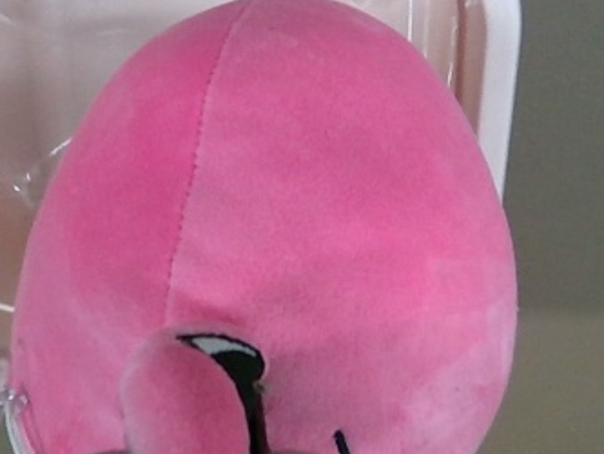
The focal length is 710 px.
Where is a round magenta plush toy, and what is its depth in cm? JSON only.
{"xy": [274, 187], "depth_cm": 16.4}
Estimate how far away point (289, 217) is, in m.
0.161
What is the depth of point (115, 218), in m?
0.167
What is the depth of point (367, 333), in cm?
15.8
